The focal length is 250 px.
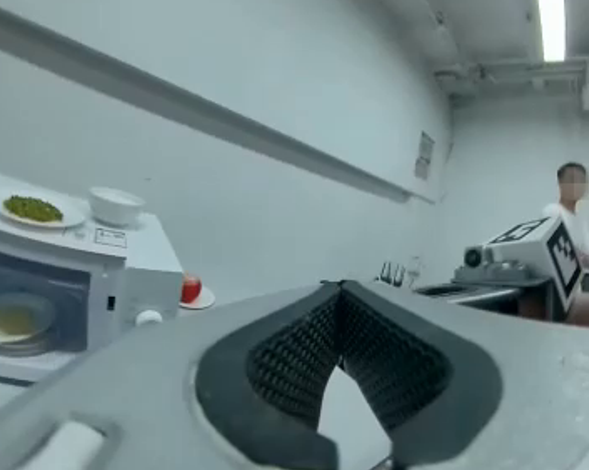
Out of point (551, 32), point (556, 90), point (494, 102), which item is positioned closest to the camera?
point (551, 32)

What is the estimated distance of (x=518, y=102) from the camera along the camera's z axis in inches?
87.37

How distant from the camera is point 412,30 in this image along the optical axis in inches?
73.57

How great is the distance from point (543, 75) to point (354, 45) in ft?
7.51

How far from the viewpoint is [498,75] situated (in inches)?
74.99

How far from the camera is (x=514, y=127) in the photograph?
7.580 feet

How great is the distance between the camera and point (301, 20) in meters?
1.31

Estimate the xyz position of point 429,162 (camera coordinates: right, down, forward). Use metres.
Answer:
(1.739, -0.878, 2.852)

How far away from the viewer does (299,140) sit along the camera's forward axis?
5.491ft

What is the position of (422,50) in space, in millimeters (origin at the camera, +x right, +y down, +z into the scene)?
(1459, -2097, 2134)

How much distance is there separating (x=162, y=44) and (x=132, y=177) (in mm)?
708

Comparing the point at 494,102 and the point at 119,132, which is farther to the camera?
the point at 494,102

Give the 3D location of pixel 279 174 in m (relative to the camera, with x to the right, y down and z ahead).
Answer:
(-0.115, -0.427, 1.782)

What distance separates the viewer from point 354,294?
0.348 feet

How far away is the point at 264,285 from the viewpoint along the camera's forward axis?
2017mm

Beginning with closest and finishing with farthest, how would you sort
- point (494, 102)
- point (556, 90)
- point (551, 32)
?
point (551, 32)
point (556, 90)
point (494, 102)

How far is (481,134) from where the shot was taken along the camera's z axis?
268.8 centimetres

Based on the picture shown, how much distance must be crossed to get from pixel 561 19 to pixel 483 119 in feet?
6.87

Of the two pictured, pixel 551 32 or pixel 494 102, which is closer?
pixel 551 32

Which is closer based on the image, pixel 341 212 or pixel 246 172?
pixel 246 172

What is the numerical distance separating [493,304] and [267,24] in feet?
5.71

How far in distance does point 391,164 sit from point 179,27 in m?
2.17

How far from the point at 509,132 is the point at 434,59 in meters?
1.47
